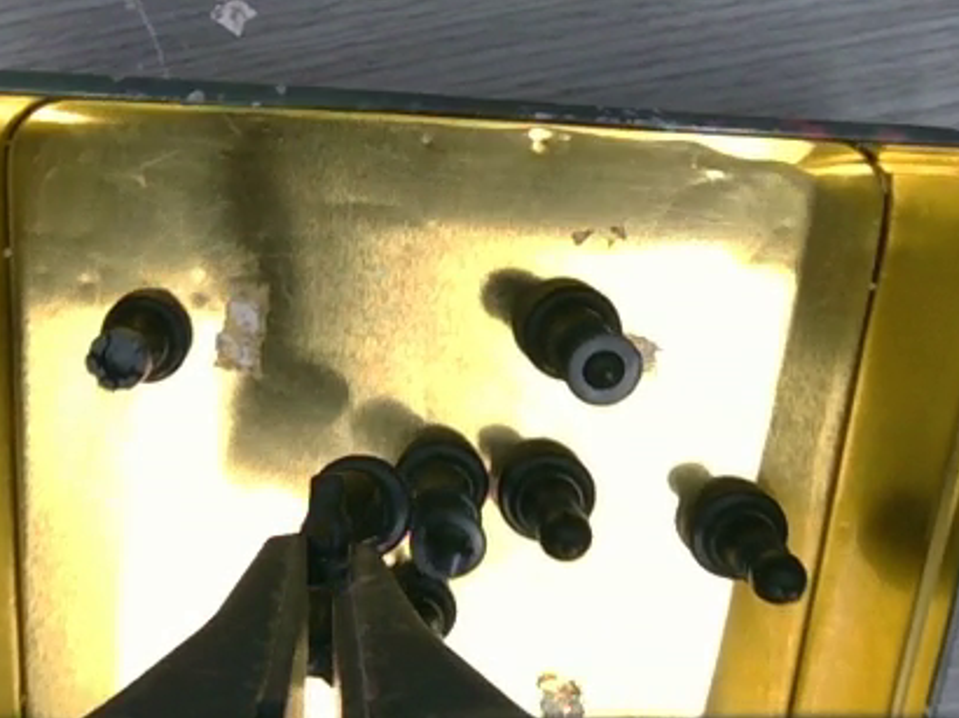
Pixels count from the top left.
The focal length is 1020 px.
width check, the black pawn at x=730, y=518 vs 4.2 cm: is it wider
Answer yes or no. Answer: no
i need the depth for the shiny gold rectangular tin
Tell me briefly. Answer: Somewhere near 19.4 cm.
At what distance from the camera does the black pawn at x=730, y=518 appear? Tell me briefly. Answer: I'd estimate 19.8 cm.
